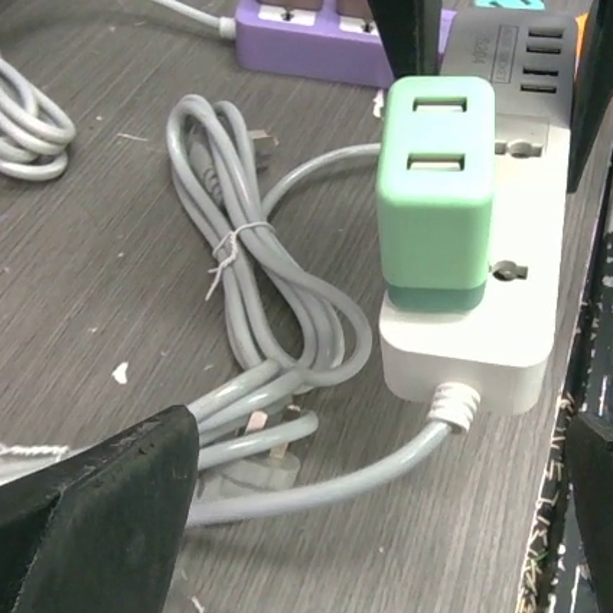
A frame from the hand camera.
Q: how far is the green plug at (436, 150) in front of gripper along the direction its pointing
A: That'd be 0.043m.
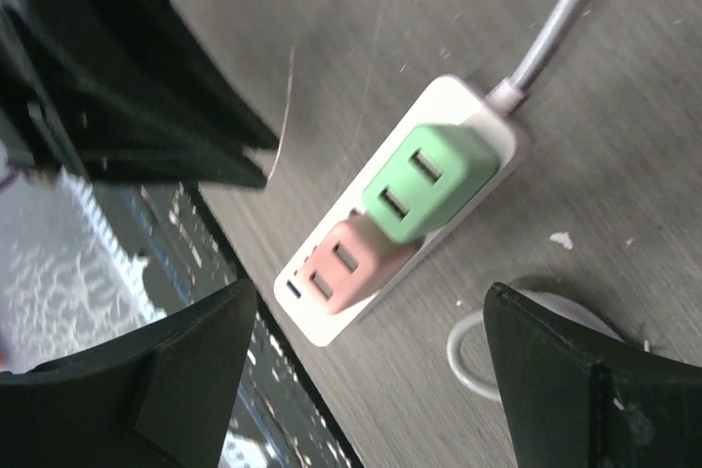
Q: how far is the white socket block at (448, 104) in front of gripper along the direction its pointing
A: That'd be 0.076m.
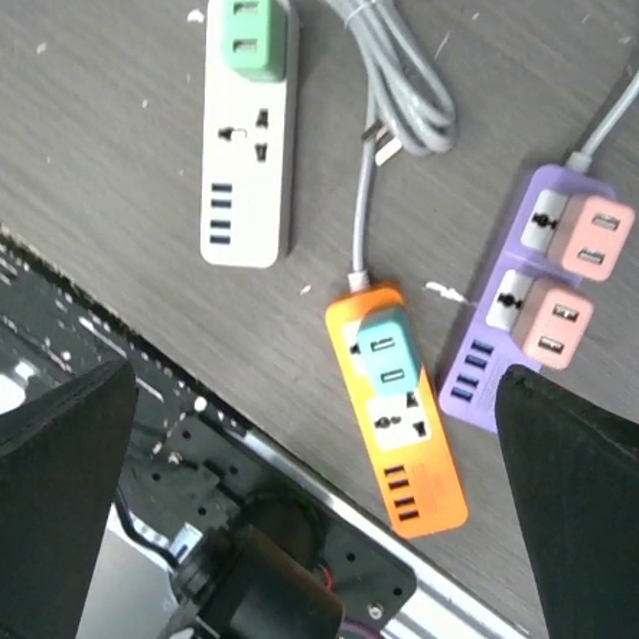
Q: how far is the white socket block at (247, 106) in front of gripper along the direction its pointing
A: That'd be 0.238m.
